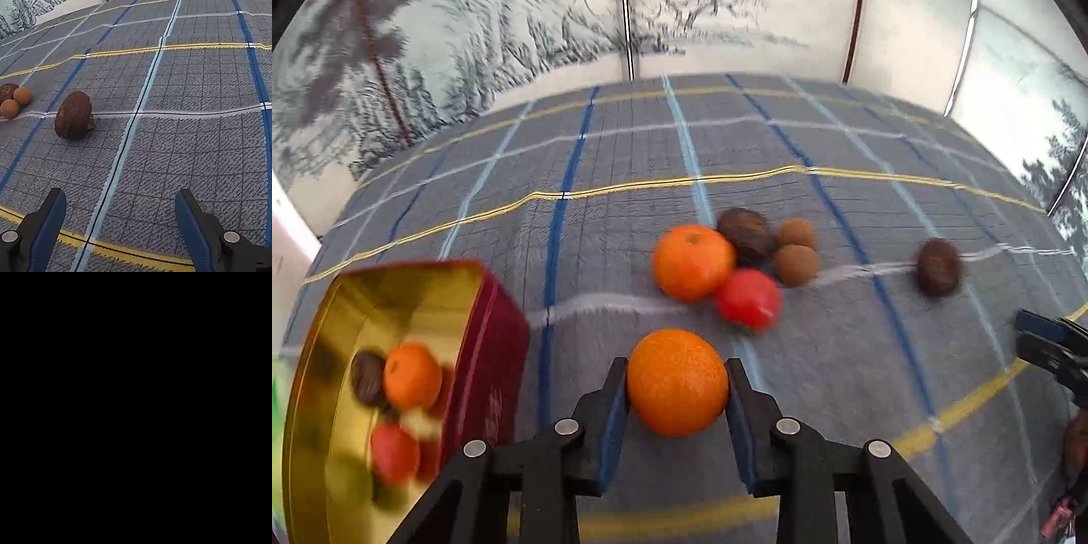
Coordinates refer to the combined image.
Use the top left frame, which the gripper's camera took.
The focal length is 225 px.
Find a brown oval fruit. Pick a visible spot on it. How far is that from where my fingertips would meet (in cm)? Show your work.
Where the fingertips would meet: pixel (120, 195), depth ~ 12.9 cm
Brown oval fruit: pixel (74, 120), depth ~ 17.2 cm
Forward = object depth - fingertip depth = 17.2 - 12.9 = 4.3 cm
Right of the fingertips ~ -3.6 cm
Down from the fingertips ~ -4.7 cm
Total distance = sqrt(forward**2 + right**2 + down**2) = sqrt(4.3**2 + (-3.6)**2 + (-4.7)**2) = 7.3 cm
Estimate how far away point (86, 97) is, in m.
0.181
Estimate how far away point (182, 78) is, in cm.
20.1
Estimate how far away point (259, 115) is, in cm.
14.4
